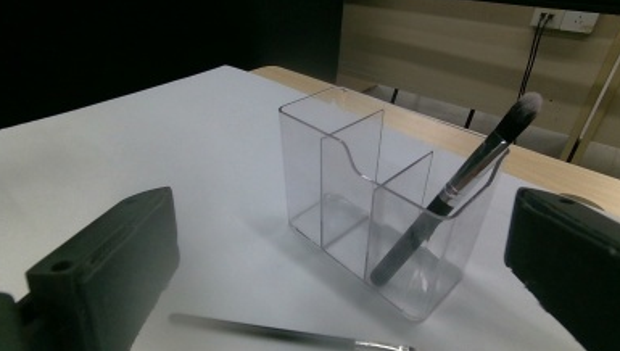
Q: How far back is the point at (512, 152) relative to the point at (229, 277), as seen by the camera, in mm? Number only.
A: 165
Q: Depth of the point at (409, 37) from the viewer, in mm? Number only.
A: 1462
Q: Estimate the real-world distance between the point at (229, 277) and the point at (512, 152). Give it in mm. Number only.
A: 350
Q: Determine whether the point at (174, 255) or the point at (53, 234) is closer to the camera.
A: point at (174, 255)
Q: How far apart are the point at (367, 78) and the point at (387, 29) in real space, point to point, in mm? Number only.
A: 247
